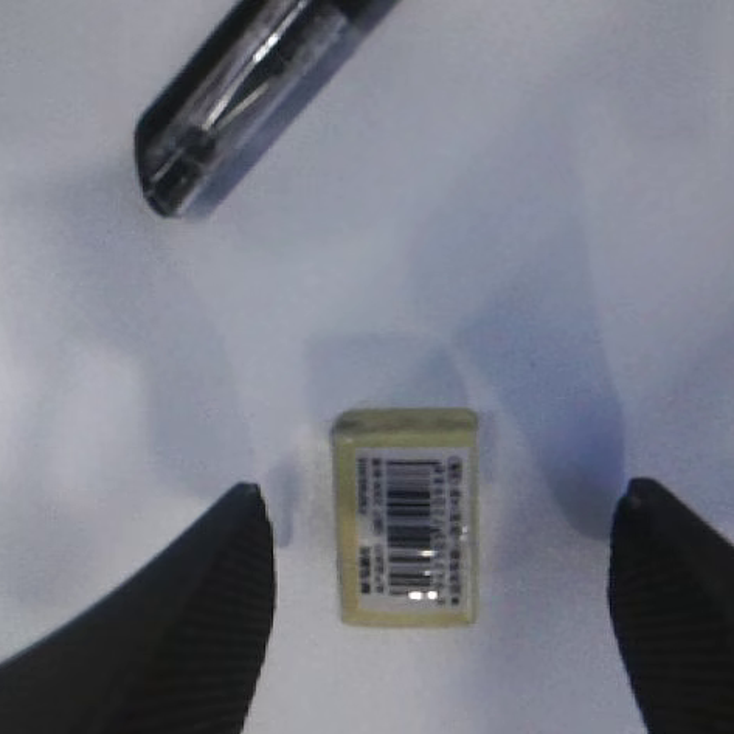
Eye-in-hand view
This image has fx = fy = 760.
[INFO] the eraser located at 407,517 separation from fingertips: 0.8 cm
